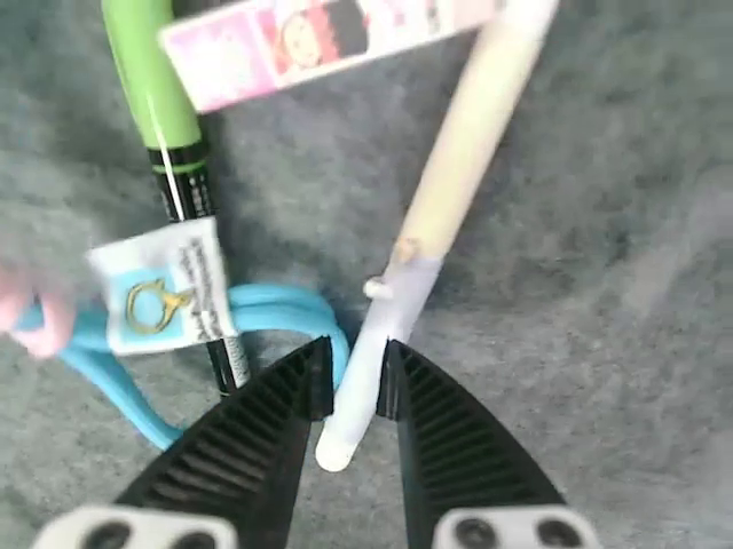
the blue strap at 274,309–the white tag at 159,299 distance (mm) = 27
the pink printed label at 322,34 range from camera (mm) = 95
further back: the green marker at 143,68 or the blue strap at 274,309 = blue strap
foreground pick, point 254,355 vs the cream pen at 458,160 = cream pen at 458,160
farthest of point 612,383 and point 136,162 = point 612,383
